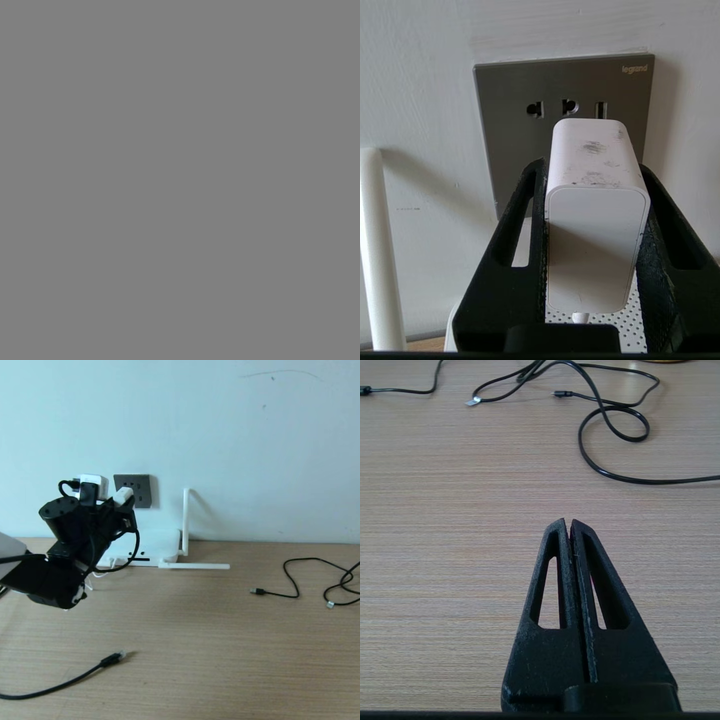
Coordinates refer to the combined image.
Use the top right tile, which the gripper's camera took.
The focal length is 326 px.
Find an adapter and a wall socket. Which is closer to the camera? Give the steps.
Adapter: at (596, 219), depth ≈ 9.6 cm
Wall socket: at (532, 133), depth ≈ 16.7 cm
Comparison: 9.6 < 16.7
Answer: adapter
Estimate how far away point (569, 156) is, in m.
0.103
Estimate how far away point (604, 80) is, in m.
0.159
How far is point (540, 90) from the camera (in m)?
0.156
